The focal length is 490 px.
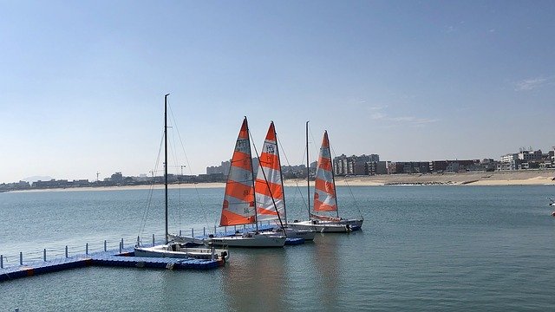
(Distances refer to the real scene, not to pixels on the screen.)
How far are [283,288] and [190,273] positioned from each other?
25.9ft

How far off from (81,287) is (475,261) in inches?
1064

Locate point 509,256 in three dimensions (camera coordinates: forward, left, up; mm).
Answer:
(37750, -17800, -7686)

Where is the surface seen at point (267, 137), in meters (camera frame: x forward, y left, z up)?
(48.59, 0.99, 1.84)

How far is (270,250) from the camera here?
43.8m

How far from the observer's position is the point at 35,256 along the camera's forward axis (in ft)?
149

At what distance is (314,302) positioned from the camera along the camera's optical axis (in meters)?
25.7

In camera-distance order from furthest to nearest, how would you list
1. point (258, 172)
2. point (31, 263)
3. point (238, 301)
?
point (258, 172) > point (31, 263) > point (238, 301)

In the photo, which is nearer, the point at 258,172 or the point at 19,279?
the point at 19,279

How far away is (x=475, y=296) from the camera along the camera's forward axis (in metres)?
25.6

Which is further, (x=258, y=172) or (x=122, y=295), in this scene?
(x=258, y=172)

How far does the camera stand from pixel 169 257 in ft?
126

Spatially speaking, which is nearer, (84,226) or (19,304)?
(19,304)

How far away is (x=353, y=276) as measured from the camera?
105ft

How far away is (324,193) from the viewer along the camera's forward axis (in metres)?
59.7

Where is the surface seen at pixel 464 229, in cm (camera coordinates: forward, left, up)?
(5703, -2166, -849)

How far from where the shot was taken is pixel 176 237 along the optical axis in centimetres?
4341

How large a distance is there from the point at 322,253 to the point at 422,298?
55.9 feet

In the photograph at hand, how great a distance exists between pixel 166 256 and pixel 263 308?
16033 mm

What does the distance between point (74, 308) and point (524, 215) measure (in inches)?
2586

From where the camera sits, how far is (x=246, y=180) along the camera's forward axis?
4438cm

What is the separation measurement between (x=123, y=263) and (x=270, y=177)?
56.4ft

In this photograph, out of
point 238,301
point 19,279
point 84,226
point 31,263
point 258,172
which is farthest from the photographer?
point 84,226
